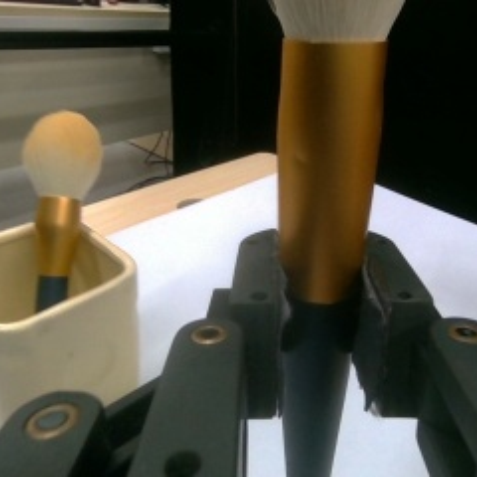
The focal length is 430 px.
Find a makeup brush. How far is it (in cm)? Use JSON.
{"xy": [62, 144], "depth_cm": 23.4}
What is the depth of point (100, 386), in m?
0.25
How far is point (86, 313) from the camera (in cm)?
21.5
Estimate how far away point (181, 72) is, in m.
1.36
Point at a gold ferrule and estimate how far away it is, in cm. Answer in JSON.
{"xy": [332, 72], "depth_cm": 7.1}
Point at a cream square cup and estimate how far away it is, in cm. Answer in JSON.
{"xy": [28, 352], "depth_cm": 19.8}
